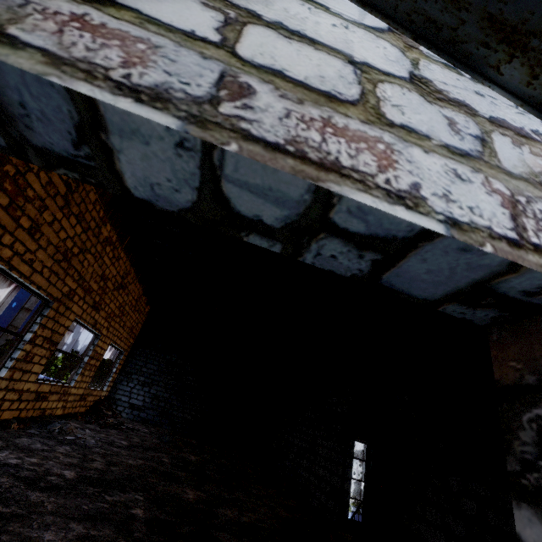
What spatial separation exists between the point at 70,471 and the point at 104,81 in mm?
7359

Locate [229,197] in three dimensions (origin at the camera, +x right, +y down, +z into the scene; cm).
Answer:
(-10, -18, 67)

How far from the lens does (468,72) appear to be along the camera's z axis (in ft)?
3.29

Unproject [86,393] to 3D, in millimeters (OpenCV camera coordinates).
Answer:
(-8507, 5652, 12516)

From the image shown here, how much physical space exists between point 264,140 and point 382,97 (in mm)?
448

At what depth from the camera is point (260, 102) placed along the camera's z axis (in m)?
0.64

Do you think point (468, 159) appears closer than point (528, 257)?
No

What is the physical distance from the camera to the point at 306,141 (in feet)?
2.04

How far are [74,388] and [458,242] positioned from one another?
14407mm

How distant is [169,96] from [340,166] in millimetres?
398

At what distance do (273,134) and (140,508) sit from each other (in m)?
6.27

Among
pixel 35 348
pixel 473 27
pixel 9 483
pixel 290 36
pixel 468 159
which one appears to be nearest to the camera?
pixel 468 159

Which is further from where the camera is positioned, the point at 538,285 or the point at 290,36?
the point at 290,36

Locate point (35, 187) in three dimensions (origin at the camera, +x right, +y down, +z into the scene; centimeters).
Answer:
(-518, -183, 595)

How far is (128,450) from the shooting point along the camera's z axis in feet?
27.2

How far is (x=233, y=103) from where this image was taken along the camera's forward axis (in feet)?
2.02

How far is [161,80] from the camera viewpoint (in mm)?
591

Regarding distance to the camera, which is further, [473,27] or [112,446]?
[112,446]

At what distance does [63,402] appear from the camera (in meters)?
10.7

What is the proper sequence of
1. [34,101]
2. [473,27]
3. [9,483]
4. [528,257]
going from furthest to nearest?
[9,483] > [473,27] > [528,257] > [34,101]

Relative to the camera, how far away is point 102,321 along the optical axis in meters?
11.5

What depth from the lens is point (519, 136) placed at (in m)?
0.90

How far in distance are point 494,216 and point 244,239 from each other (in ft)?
2.15
